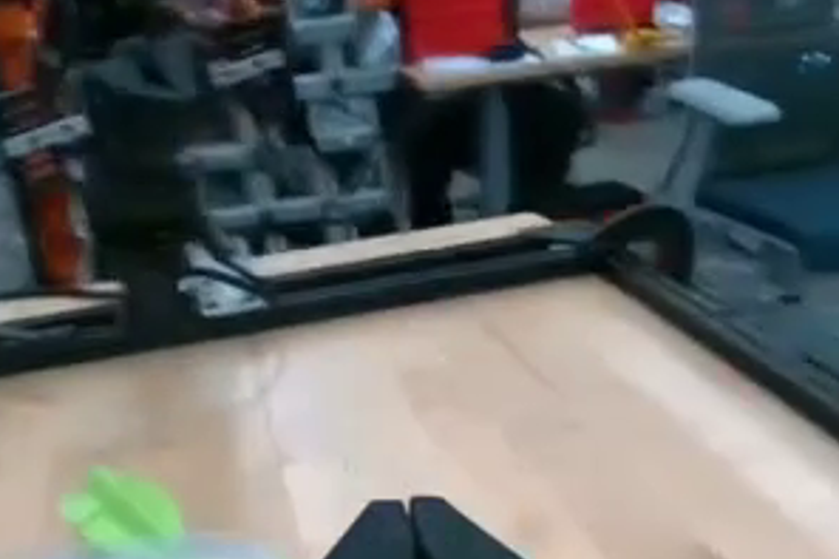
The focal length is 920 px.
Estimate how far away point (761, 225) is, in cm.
220.5
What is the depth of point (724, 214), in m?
2.333
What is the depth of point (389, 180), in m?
2.865
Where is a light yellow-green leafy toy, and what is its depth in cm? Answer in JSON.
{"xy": [123, 515], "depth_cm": 47.6}
